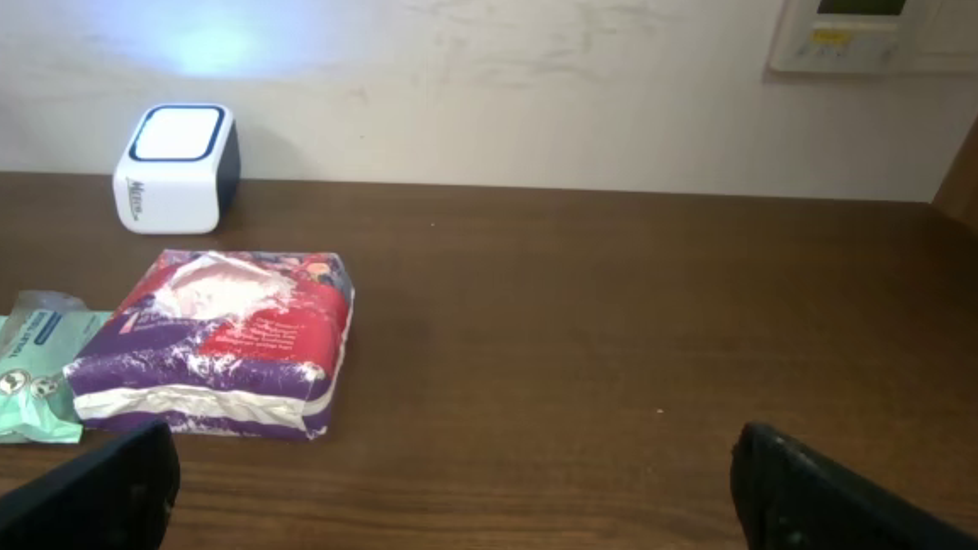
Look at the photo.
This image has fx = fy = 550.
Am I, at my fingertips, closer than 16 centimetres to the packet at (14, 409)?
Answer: No
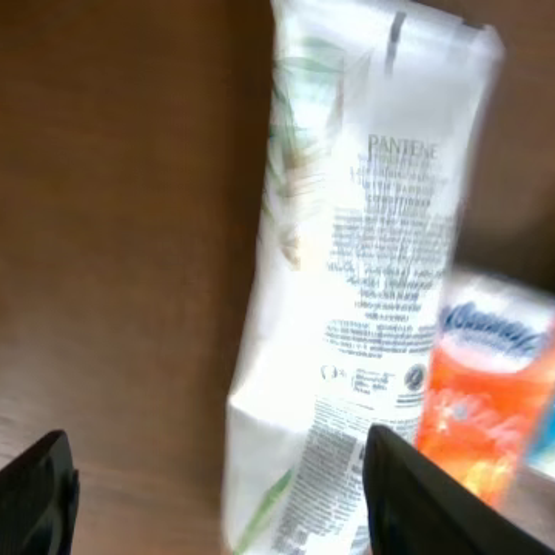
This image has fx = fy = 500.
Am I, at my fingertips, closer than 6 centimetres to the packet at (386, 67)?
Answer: No
